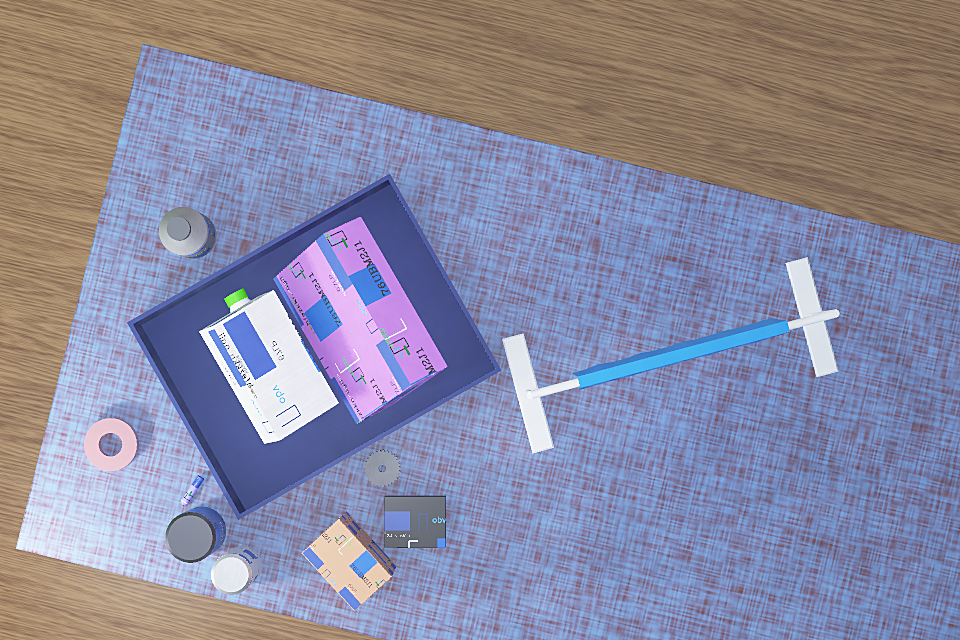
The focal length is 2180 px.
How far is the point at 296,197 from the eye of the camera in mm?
2961

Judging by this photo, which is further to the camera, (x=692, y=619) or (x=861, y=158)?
(x=861, y=158)

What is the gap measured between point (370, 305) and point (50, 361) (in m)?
1.28

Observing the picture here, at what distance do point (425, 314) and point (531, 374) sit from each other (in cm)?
16.5

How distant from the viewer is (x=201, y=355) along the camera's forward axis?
116.26 inches

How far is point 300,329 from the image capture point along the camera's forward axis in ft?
9.69

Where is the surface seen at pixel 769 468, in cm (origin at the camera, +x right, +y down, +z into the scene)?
(39.2, 20.1, 295.2)

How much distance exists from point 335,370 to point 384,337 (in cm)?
14.1

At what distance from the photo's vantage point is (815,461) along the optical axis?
9.684 feet

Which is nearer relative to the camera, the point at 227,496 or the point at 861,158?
the point at 227,496

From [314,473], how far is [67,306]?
3.817 ft

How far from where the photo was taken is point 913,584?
2.95 metres

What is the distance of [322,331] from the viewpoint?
2871 mm

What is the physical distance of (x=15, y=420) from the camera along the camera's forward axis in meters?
3.89

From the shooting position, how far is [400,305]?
2.80 m

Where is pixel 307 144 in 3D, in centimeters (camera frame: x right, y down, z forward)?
(-23.5, -23.9, 296.2)

